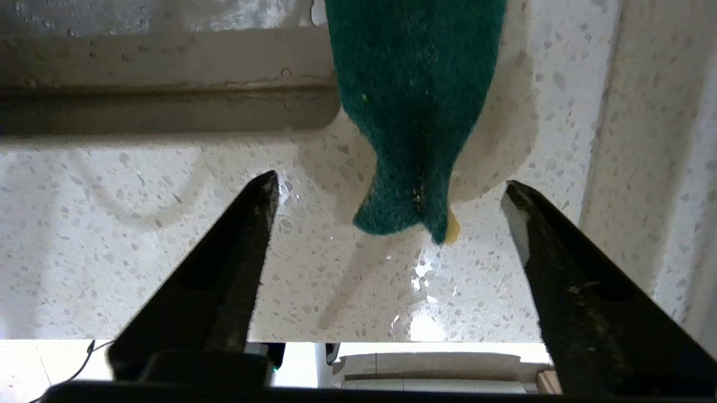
Point 30,317 sits 0.188 meters from the camera.
Between point 225,139 and point 149,251, the distance is 0.068 meters.
The 3D distance between point 403,197 and point 243,137 comes to 0.072 meters.
The distance from the camera to point 462,325 is 0.176 meters.
The range from the camera to point 225,139 is 0.151 meters.
Point 30,317 and point 462,325 sit about 0.221 meters from each other.
Between point 149,251 and point 403,197, the greater distance from the camera belongs to point 149,251.
